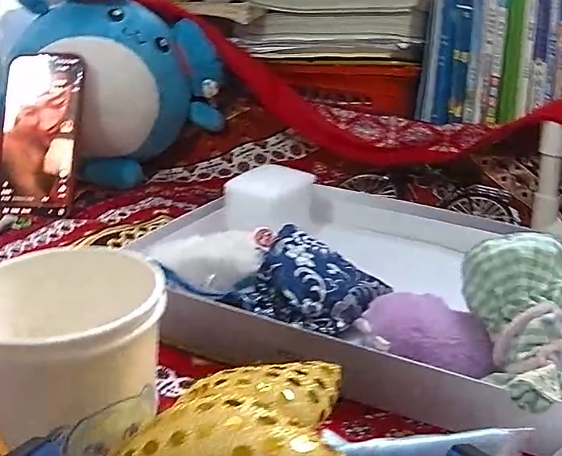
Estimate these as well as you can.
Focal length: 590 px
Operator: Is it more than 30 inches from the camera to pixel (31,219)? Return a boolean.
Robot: false
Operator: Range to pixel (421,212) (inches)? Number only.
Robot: 18.8
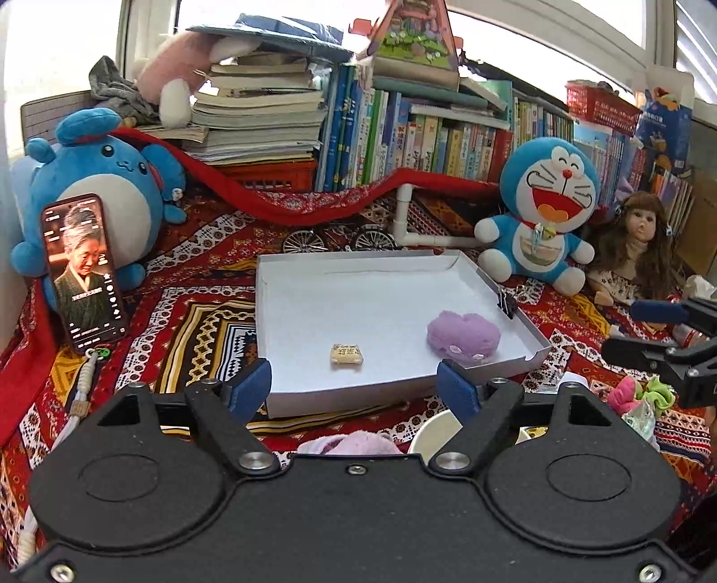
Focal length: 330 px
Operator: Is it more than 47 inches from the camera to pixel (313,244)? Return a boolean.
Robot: false
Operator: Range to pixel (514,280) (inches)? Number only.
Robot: 19.9
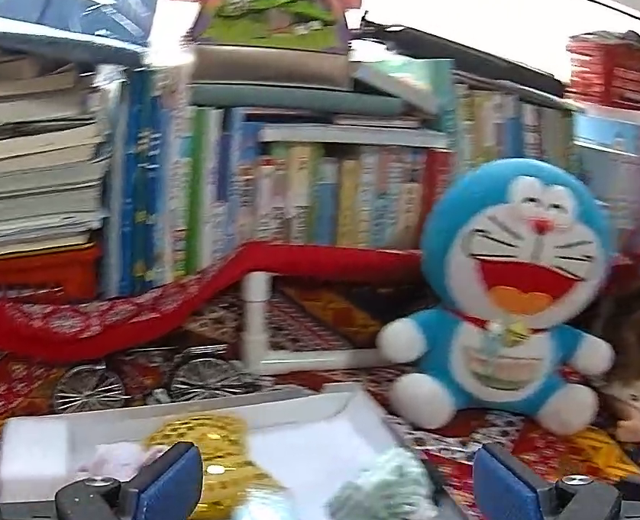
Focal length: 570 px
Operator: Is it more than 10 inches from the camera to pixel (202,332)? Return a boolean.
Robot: true
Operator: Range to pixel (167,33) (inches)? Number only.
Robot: 22.7
